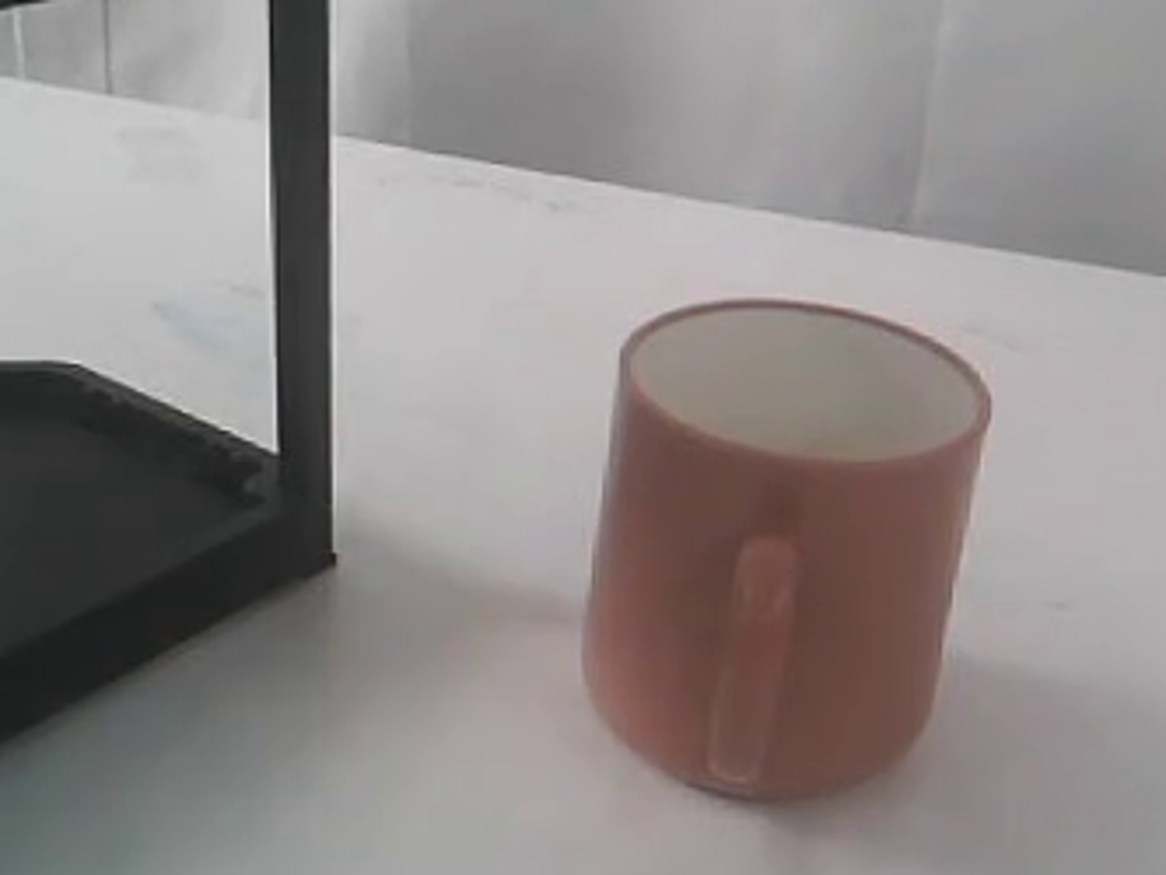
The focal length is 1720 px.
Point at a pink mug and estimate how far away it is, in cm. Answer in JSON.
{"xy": [793, 442], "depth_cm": 35.8}
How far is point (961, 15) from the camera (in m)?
0.724
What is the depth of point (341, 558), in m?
0.474
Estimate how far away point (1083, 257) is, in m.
0.763
